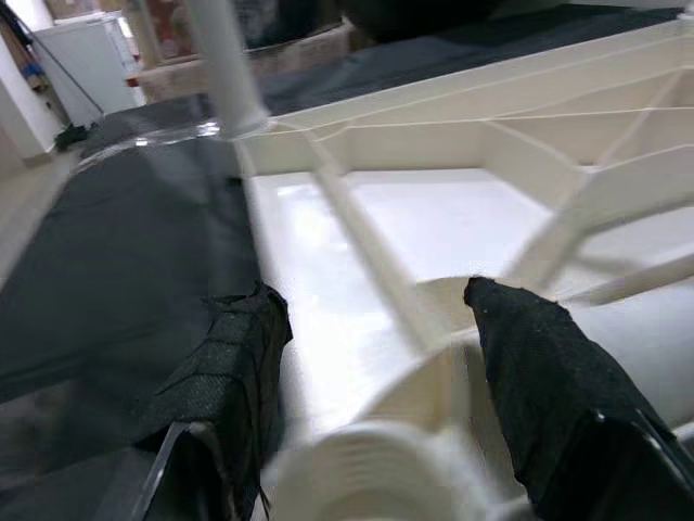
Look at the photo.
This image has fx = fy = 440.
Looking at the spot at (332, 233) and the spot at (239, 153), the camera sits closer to the spot at (332, 233).
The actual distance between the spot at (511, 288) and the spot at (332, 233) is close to 16.7 centimeters.
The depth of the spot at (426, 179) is 30.3 centimeters.
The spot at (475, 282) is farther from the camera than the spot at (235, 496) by 3.8 centimeters.
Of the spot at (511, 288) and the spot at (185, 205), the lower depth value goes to the spot at (511, 288).
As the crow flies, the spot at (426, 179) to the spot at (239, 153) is 14.5 centimeters.
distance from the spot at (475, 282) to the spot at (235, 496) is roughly 6.9 centimeters
